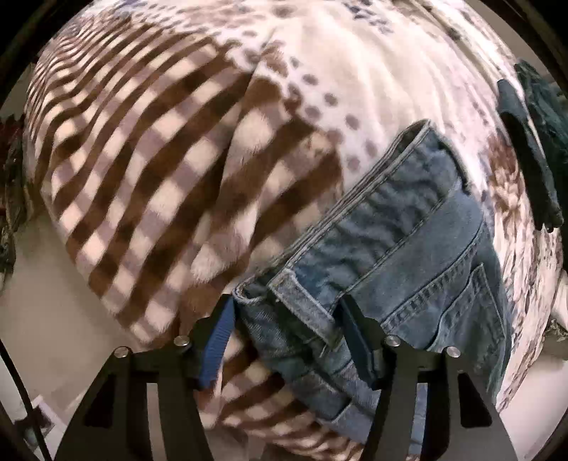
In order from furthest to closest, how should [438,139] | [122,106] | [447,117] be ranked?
1. [447,117]
2. [438,139]
3. [122,106]

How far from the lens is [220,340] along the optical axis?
81mm

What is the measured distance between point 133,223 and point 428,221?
168 millimetres

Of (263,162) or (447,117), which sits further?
(447,117)

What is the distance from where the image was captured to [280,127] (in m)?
0.105

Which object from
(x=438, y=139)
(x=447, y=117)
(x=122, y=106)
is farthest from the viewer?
(x=447, y=117)

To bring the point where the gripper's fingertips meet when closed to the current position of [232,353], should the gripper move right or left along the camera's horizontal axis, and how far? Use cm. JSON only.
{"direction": "left", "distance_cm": 3.0}

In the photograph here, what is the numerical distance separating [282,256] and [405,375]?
0.074 m

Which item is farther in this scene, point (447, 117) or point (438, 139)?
point (447, 117)

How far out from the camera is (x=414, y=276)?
11.1cm

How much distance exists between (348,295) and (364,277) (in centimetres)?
1.4

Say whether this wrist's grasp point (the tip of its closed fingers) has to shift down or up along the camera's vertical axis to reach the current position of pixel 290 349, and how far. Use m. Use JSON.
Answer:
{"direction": "down", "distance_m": 0.024}

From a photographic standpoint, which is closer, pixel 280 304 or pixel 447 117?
pixel 280 304

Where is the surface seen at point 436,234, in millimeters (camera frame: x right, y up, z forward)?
(93, 3, 110)

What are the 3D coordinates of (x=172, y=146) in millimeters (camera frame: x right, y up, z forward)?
(-59, 49, 95)

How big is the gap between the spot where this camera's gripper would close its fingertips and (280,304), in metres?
0.029

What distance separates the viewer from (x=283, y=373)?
0.357 feet

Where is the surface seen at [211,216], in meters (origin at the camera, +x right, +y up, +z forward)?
(-0.036, 0.011, 0.103)

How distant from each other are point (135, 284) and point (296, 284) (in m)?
0.087

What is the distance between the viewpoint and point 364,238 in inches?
4.32

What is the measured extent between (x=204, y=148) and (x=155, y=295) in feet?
0.267

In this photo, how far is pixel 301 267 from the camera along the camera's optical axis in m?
0.102

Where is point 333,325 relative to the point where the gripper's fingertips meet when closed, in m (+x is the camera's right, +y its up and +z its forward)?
(0.025, -0.009, -0.026)

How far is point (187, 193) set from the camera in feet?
0.326

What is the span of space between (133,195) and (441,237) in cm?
17.9

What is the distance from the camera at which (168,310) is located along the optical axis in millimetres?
100

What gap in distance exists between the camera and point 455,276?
0.109 meters
